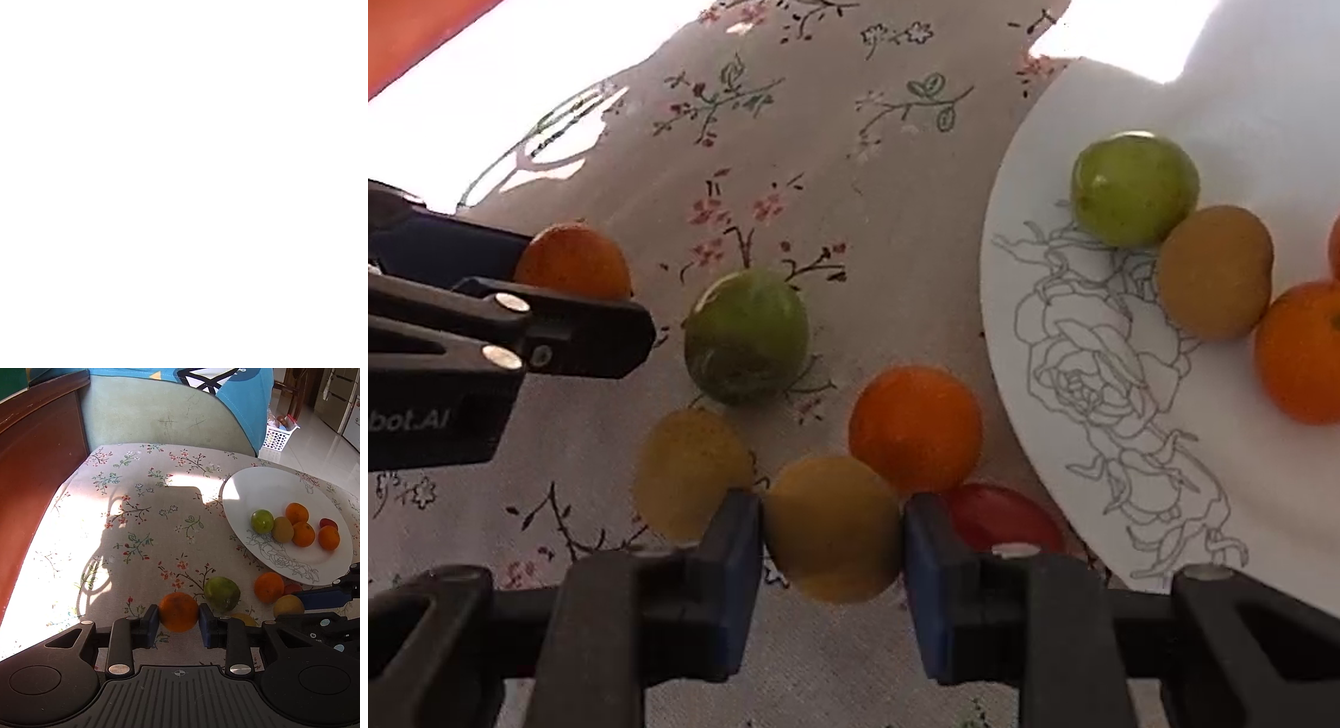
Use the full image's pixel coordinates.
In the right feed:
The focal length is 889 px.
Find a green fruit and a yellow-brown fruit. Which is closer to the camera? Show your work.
Green fruit: at (747, 335), depth ≈ 20.2 cm
Yellow-brown fruit: at (835, 528), depth ≈ 13.8 cm
Compare the depths: 13.8 < 20.2
Answer: yellow-brown fruit
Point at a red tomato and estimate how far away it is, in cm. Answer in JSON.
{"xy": [1002, 518], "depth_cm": 17.3}
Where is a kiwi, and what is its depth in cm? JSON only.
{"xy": [1213, 272], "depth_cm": 17.8}
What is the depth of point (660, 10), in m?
0.316
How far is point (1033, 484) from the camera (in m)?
0.189
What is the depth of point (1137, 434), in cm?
17.8
